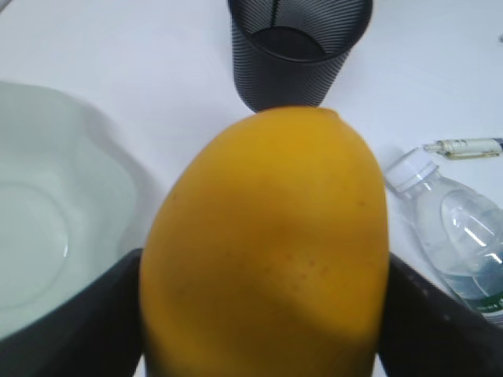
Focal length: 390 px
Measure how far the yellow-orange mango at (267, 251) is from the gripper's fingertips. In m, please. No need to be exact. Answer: 0.05 m away.
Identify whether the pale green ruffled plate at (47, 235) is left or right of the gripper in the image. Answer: That's left.
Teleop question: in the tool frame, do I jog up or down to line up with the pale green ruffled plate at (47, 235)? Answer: The gripper should go down.
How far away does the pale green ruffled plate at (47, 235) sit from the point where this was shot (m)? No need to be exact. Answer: 0.28 m or so.
